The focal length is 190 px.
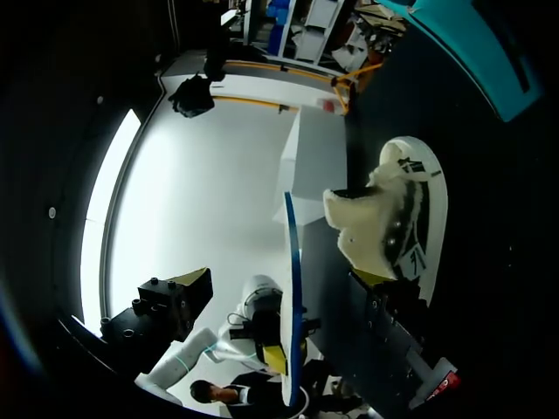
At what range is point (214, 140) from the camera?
5.615ft

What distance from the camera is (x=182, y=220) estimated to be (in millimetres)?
1492

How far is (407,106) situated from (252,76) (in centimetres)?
205.1

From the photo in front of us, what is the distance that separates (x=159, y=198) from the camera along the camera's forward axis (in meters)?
1.500

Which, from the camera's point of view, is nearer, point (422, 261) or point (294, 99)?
point (422, 261)

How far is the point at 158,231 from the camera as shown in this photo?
1434 mm

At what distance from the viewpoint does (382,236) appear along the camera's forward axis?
5.78 inches

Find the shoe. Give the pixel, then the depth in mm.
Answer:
(393,218), 152 mm

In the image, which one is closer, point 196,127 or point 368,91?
point 368,91

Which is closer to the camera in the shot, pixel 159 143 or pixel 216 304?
pixel 216 304

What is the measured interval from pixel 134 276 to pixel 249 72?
2.520 m

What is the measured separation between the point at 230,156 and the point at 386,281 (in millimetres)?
1778

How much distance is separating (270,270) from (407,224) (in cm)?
148.5

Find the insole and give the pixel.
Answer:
(293,279)

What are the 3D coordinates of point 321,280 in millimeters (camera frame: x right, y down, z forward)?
(123, 213, 492)

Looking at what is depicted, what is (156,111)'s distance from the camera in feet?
5.640

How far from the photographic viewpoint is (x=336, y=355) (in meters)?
0.296

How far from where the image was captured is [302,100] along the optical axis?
201.2cm

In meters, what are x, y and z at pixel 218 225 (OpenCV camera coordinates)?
(-0.525, 0.163, 1.535)
